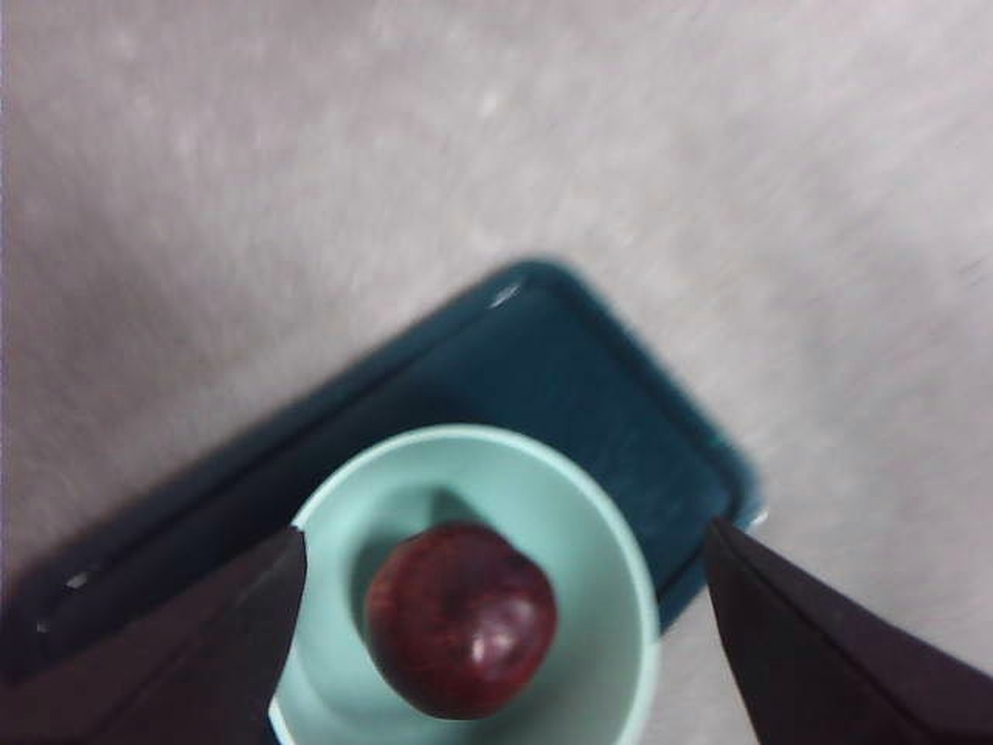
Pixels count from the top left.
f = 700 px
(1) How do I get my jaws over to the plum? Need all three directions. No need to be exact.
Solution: 1 inch left, 3 inches down and 3 inches forward
